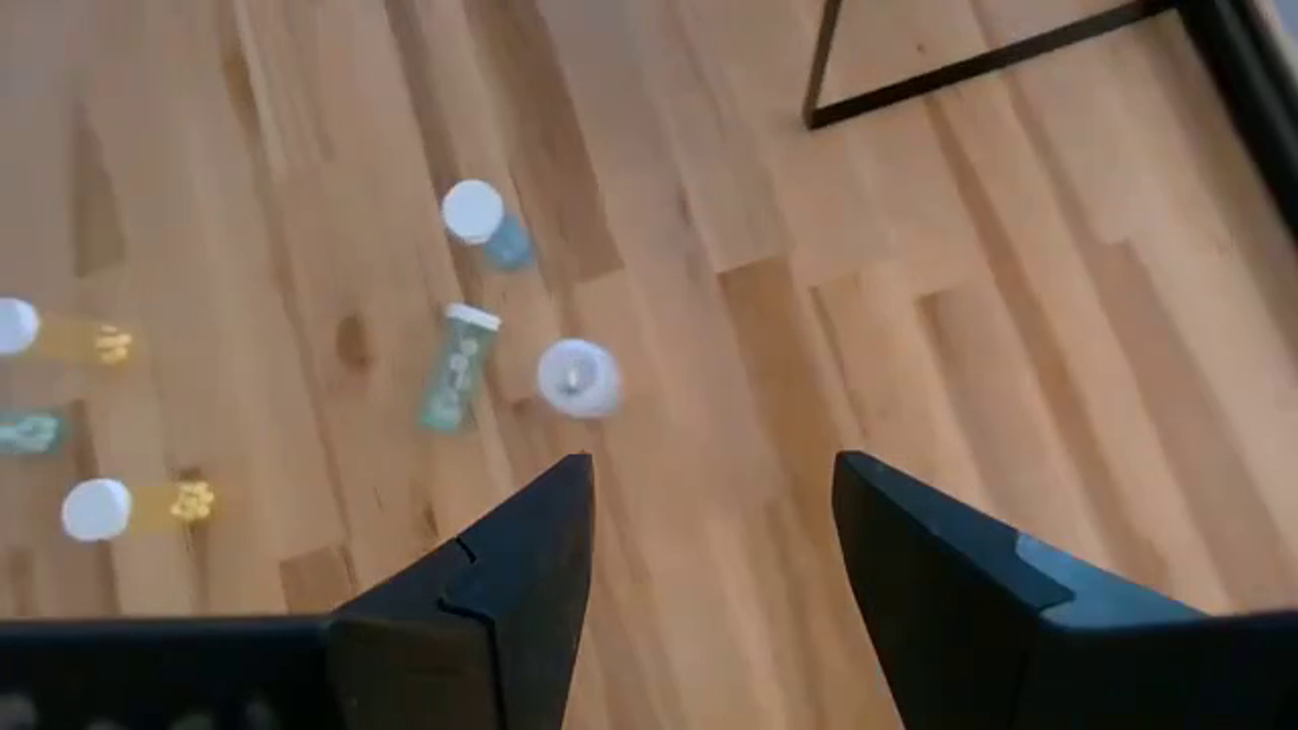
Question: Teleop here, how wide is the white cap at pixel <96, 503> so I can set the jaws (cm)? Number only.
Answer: 3.0

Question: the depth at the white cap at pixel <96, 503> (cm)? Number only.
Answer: 28.8

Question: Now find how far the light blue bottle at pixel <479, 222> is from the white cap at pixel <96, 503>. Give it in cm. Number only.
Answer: 21.1

